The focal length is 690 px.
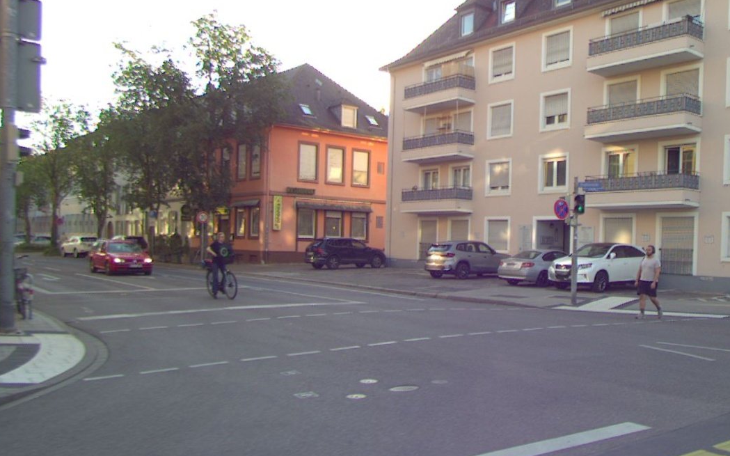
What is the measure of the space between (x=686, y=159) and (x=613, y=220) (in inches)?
145

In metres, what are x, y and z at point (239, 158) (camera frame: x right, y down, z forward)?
(-7.92, -4.28, 45.56)

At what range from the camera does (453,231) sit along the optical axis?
1399 inches

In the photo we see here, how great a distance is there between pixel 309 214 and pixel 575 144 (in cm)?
2189

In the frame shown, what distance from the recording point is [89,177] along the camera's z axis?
54.9m

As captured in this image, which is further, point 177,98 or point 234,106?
point 234,106

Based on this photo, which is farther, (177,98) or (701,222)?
(177,98)

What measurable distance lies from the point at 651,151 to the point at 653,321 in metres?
13.0

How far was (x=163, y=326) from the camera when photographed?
43.9 ft

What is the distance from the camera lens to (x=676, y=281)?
24893mm

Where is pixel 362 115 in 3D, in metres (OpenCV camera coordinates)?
(-0.10, -7.49, 48.36)

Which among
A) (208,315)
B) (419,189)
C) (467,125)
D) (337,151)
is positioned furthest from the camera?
(337,151)

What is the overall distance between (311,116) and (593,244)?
81.6 ft

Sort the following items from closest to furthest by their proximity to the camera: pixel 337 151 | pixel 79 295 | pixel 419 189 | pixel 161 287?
pixel 79 295
pixel 161 287
pixel 419 189
pixel 337 151

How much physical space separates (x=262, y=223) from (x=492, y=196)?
608 inches

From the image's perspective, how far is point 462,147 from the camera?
33.7 meters

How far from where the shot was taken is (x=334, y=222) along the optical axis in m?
50.6

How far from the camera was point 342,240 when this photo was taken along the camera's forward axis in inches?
1480

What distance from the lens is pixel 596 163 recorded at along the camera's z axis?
28.1 meters

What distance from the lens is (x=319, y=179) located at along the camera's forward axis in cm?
4463

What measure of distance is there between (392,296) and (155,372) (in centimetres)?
1363

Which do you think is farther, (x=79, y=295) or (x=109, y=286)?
(x=109, y=286)

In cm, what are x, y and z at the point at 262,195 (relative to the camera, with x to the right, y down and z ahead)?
(-603, -188, 4251)
